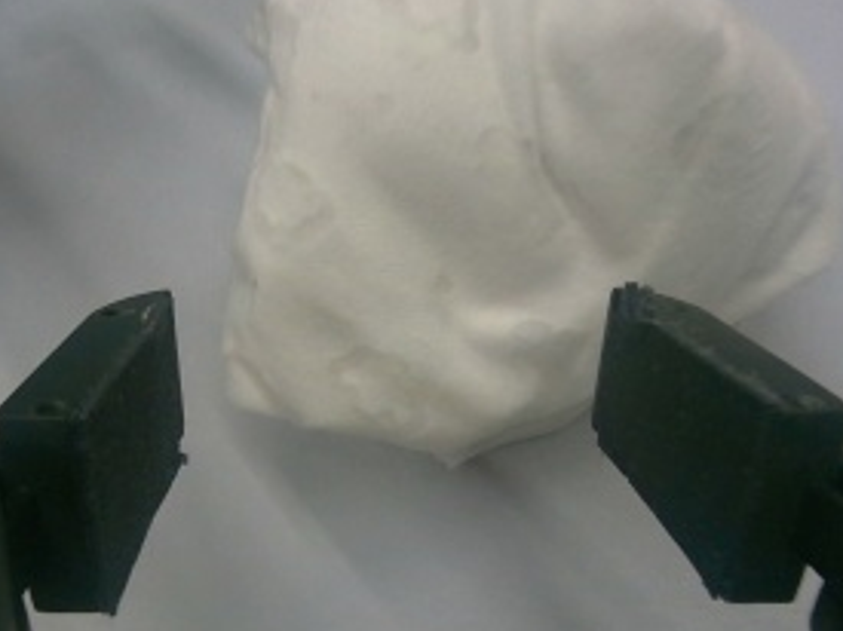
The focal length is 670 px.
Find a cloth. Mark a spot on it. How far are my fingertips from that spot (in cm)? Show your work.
Where the fingertips would meet: at (395, 387), depth ≈ 11.2 cm
Cloth: at (522, 212), depth ≈ 11.7 cm
Ahead = object depth - fingertip depth = 11.7 - 11.2 = 0.5 cm
Right of the fingertips ≈ 2.3 cm
Down from the fingertips ≈ -3.0 cm
Straight-line distance = √(ahead² + right² + down²) = √(0.5² + 2.3² + (-3.0)²) = 3.8 cm
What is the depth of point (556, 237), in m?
0.114
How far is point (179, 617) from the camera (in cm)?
16.6
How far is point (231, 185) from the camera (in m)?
0.225
